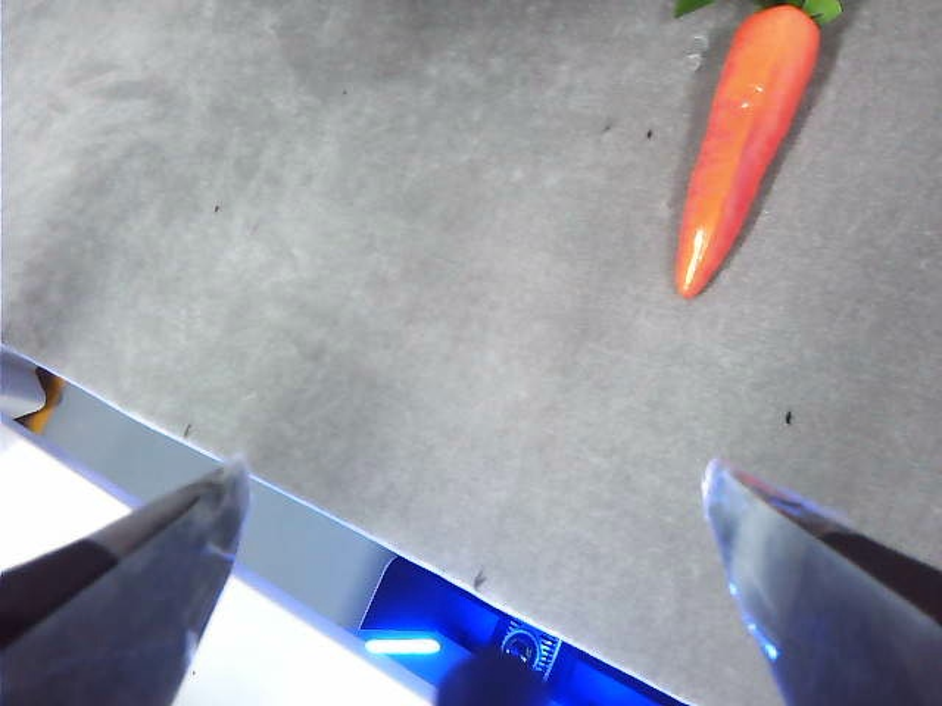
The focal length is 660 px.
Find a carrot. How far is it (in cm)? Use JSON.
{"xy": [773, 52], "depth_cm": 30.3}
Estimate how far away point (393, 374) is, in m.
0.376
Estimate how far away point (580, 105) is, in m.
0.377
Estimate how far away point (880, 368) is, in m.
0.283
